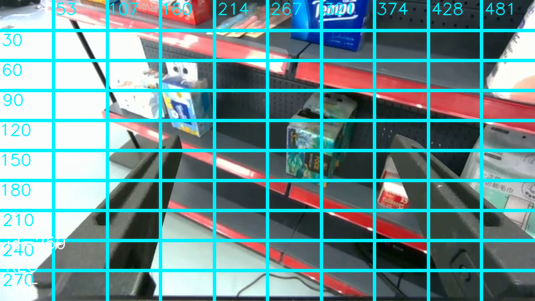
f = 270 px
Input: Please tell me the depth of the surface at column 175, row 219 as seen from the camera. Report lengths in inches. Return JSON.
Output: {"answer_in": 48.6}
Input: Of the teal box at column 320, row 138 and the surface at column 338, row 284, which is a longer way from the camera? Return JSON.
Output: {"answer": "surface at column 338, row 284"}
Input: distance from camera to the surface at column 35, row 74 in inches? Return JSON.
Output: {"answer_in": 90.6}
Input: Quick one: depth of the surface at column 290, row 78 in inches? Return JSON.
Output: {"answer_in": 35.4}
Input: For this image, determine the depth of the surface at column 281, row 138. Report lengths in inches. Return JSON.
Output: {"answer_in": 37.3}
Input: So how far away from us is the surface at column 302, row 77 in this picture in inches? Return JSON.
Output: {"answer_in": 21.8}
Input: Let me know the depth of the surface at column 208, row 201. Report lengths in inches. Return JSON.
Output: {"answer_in": 46.5}
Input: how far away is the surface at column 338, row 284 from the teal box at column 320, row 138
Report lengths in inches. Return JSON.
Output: {"answer_in": 22.4}
